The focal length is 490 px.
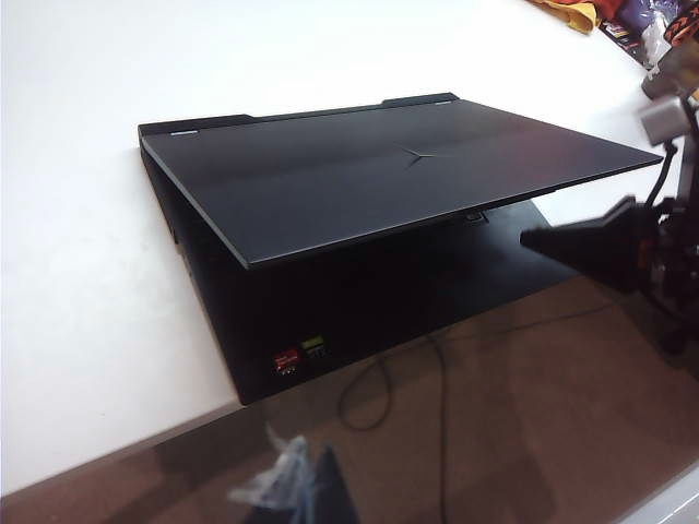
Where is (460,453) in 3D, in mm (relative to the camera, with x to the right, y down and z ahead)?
(237, 445, 1163)

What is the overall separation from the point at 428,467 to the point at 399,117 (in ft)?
2.859

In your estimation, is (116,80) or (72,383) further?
(116,80)

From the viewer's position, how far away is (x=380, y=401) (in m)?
1.172

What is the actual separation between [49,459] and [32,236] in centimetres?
16.5

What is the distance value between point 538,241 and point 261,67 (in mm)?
361

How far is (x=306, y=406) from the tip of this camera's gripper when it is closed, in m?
1.062

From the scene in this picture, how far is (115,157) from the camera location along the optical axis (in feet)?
1.406

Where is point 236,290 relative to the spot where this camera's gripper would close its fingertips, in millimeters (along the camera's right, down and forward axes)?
(-83, -17, 280)

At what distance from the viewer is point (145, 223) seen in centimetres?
40.2

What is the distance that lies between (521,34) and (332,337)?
63.5 cm

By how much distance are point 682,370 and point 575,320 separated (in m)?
0.368

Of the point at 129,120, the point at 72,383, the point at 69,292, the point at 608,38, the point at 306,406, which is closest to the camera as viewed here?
the point at 72,383

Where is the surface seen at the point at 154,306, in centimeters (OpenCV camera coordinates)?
(-15.1, 3.2, 36.7)

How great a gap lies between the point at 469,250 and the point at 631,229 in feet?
0.520

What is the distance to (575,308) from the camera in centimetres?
151.4

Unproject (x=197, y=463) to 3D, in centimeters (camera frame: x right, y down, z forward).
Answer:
(-32.0, 39.6, 98.6)

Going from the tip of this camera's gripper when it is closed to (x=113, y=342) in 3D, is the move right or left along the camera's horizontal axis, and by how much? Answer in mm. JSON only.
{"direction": "left", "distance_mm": 161}

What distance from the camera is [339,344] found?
14.83 inches

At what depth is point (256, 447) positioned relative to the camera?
1036 millimetres

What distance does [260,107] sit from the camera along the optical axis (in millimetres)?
515

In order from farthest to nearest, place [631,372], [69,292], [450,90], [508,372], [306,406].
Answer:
[631,372], [508,372], [306,406], [450,90], [69,292]

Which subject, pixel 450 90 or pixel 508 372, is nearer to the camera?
pixel 450 90

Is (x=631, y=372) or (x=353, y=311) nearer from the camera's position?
(x=353, y=311)

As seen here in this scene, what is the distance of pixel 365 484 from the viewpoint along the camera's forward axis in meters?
1.063

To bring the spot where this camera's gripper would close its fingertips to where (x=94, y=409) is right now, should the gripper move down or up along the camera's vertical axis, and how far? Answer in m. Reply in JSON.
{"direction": "down", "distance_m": 0.056}

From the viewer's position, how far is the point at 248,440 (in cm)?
103.8
